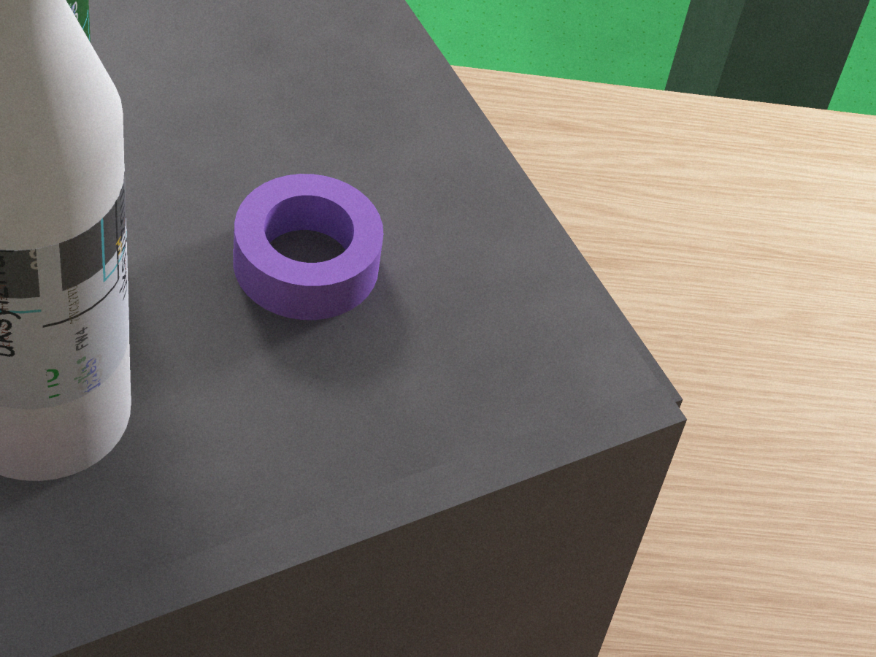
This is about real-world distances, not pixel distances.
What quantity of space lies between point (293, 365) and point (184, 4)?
0.613ft

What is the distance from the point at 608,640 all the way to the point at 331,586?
30.9cm

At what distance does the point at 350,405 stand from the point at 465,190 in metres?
0.112

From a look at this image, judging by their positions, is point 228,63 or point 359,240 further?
point 228,63

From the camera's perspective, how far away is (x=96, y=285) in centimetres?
53.7

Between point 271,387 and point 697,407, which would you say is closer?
point 271,387

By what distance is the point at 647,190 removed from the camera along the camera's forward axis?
1079 millimetres

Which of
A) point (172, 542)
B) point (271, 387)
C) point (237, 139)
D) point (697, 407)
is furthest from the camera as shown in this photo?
point (697, 407)

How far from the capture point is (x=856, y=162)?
3.656ft

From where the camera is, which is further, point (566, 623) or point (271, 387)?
point (566, 623)

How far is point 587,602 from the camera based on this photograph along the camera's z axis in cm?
72.6

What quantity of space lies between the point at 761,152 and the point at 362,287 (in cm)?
51.8

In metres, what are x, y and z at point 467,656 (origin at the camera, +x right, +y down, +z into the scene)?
(0.011, 0.127, 0.711)

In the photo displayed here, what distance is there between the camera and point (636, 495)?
0.671 metres

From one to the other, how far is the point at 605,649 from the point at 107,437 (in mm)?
363

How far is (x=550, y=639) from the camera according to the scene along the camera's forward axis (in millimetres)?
737

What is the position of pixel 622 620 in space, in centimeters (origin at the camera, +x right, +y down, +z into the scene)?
(9.0, 14.3, 89.7)

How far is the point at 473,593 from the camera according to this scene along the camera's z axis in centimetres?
66.9

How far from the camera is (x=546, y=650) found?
0.744m

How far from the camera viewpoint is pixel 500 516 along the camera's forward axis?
63.1 cm

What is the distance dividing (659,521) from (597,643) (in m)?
0.180

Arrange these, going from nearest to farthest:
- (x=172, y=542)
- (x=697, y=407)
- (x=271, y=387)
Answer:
(x=172, y=542), (x=271, y=387), (x=697, y=407)

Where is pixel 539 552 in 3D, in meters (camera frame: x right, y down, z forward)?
(0.037, 0.081, 0.669)
